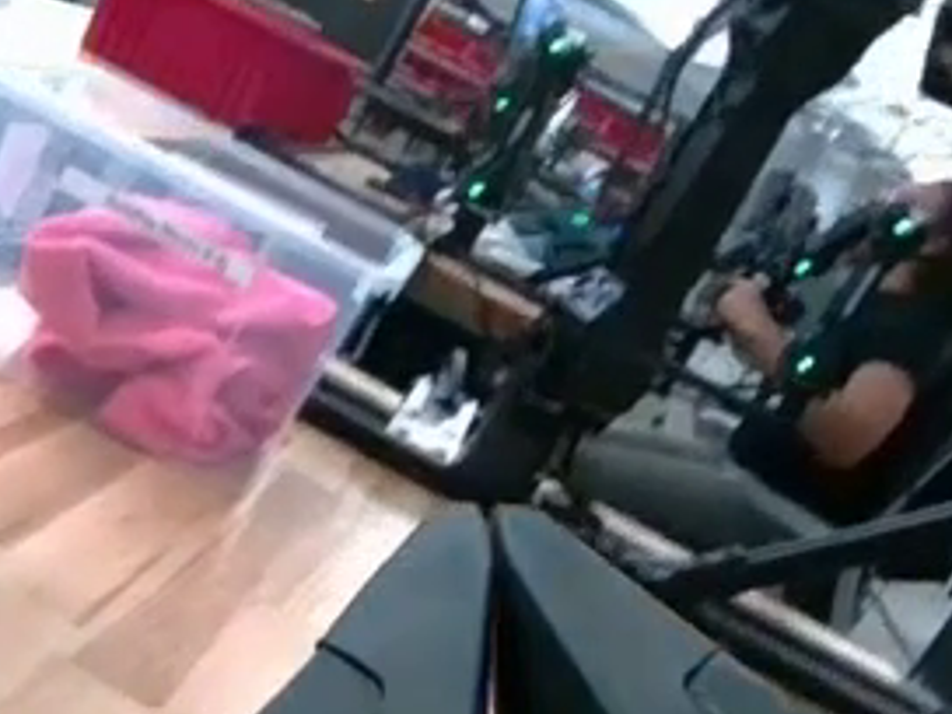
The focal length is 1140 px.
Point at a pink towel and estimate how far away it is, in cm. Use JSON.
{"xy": [187, 344], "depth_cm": 60.5}
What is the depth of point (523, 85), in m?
1.970
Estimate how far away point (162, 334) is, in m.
0.605
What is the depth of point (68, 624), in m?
0.441
